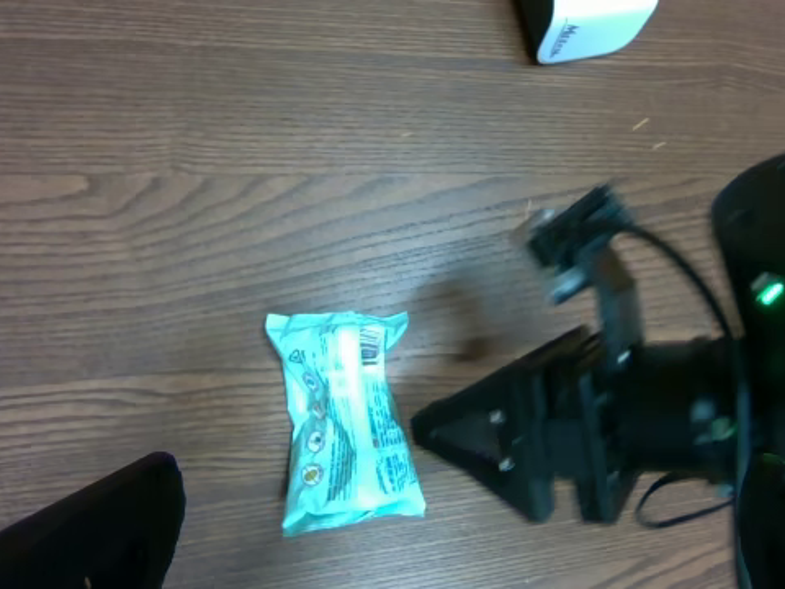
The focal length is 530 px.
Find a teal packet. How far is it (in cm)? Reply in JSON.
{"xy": [354, 475], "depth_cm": 30.5}
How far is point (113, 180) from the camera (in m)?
0.323
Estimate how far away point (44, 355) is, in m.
0.301
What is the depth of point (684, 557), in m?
0.387
